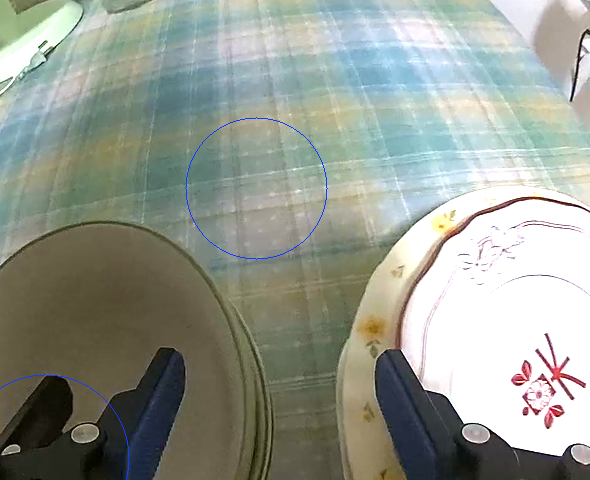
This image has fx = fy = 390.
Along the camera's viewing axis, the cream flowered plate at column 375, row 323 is 0.157 m out.
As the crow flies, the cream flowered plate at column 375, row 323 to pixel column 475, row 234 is 0.061 m.
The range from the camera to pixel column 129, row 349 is 0.136 m.
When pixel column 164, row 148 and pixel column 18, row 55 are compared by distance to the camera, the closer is pixel column 164, row 148.
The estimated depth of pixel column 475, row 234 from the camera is 0.164 m.
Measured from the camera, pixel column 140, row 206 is 0.240 m away.
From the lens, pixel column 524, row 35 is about 0.593 m away.
